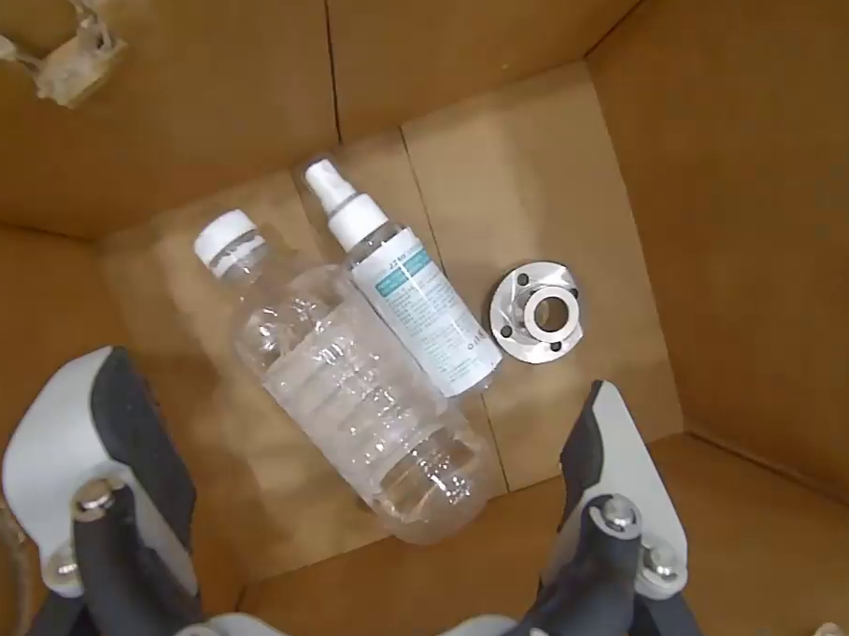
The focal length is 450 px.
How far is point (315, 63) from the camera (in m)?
0.14
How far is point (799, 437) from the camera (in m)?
0.18
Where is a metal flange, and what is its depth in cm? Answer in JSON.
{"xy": [536, 315], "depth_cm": 24.9}
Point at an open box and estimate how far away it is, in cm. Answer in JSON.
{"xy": [718, 99], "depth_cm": 16.7}
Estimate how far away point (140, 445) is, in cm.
9.7
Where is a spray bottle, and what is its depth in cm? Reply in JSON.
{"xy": [410, 304], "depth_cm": 21.5}
